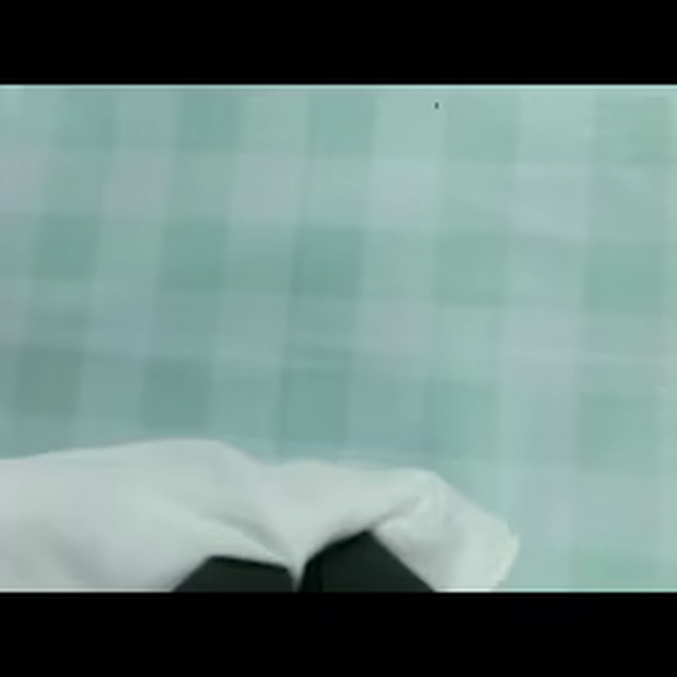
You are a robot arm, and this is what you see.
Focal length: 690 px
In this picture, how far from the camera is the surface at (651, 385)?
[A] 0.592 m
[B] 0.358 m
[B]
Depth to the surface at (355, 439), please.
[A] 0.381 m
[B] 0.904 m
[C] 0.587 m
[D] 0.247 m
[A]
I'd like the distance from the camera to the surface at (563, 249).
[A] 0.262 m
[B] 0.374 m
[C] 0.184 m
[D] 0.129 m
[B]
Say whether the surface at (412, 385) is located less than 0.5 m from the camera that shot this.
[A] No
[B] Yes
[B]
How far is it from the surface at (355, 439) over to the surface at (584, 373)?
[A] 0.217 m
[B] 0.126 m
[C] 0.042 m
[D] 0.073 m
[B]
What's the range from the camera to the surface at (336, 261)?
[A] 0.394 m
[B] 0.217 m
[A]
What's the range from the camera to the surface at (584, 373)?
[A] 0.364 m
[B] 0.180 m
[A]
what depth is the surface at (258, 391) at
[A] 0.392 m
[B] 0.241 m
[A]
